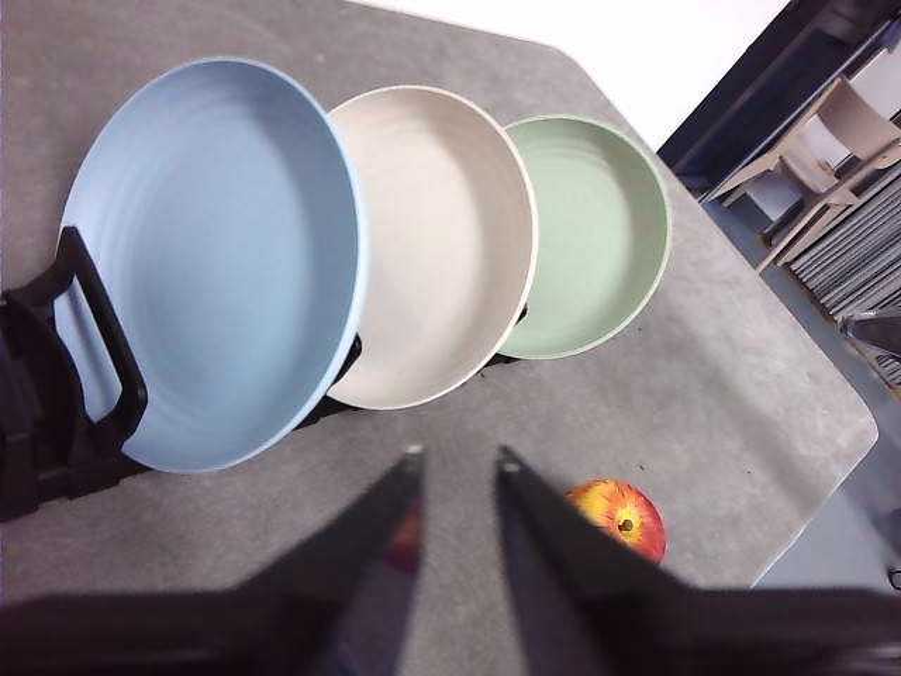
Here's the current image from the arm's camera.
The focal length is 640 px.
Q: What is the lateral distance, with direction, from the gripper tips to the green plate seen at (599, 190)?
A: Right by 11.4 cm
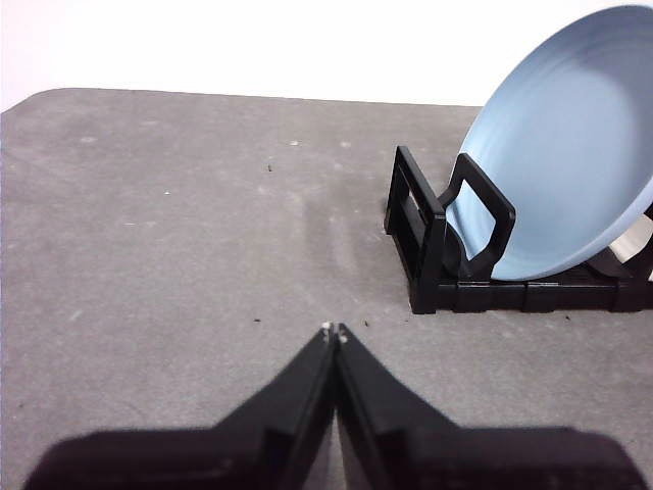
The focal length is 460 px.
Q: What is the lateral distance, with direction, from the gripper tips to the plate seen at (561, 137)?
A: Right by 16.8 cm
